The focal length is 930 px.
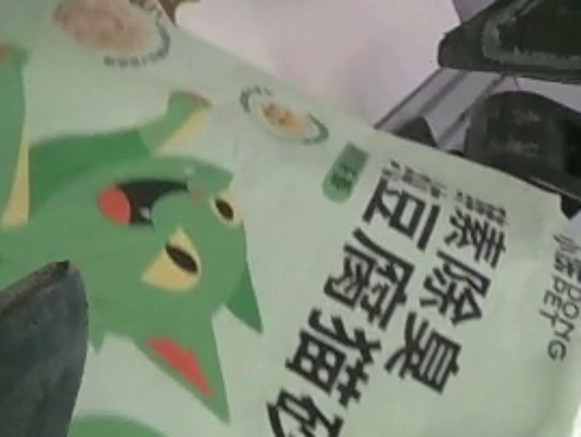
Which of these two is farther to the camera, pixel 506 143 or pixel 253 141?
pixel 506 143

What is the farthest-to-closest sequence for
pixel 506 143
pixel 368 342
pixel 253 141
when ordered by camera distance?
pixel 506 143 > pixel 253 141 > pixel 368 342

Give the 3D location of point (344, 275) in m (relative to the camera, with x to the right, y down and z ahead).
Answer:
(0.019, 0.020, 0.323)

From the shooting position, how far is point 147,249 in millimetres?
309

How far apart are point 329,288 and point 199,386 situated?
60 mm

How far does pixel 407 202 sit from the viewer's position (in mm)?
343

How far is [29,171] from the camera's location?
308mm

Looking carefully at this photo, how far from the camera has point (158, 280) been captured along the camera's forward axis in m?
0.304

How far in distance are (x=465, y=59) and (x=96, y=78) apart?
0.606 ft

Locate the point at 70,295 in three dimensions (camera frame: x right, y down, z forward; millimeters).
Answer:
(-33, 11, 144)

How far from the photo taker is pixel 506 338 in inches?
12.80

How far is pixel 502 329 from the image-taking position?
327mm

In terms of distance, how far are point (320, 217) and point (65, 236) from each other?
0.088 meters

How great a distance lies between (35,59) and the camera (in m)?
0.337

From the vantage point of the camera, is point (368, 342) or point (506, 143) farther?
point (506, 143)

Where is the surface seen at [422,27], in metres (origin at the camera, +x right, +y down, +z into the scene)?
(0.108, -0.156, 0.746)

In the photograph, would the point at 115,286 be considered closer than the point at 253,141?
Yes

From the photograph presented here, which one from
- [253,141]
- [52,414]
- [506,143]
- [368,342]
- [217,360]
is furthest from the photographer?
[506,143]

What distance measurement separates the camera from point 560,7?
34.6cm

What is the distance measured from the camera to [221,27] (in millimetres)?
540

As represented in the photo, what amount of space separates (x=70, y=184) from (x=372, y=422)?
0.411 feet

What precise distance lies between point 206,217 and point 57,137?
5.7 centimetres

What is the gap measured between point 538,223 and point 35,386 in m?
0.270
